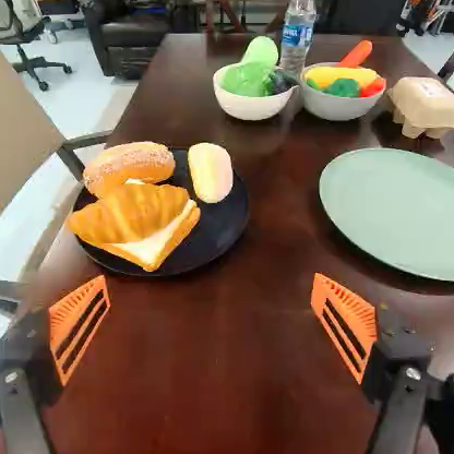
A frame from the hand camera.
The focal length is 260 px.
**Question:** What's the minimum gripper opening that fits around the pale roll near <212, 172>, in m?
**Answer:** about 0.06 meters

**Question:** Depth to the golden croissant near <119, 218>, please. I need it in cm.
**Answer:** about 28 centimeters

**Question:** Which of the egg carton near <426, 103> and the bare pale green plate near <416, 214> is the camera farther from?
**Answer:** the egg carton

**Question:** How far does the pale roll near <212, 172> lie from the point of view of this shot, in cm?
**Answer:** about 36 centimeters

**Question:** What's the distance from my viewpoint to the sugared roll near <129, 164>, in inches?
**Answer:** about 15 inches

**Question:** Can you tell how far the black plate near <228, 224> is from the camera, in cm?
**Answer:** about 36 centimeters

